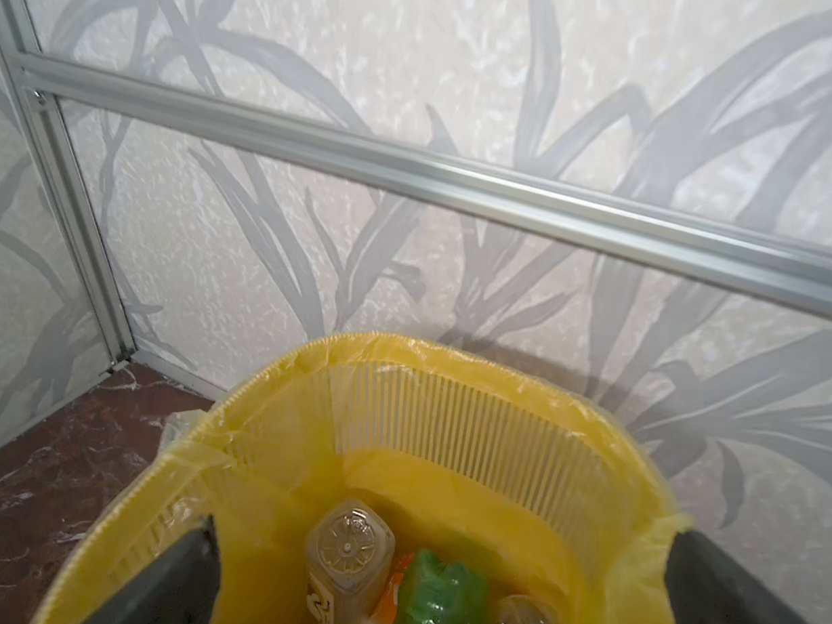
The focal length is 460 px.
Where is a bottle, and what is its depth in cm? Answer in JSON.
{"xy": [352, 542], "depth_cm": 34.1}
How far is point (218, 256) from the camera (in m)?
0.567
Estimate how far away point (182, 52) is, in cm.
45.1
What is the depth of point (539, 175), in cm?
35.5
